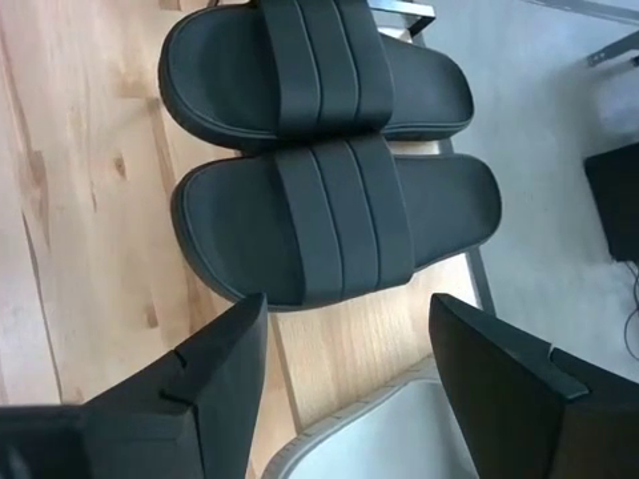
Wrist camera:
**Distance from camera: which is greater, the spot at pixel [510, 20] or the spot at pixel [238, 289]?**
spot at pixel [510, 20]

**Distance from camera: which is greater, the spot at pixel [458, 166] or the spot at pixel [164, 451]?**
spot at pixel [458, 166]

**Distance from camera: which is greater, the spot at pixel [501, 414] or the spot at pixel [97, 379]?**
spot at pixel [97, 379]

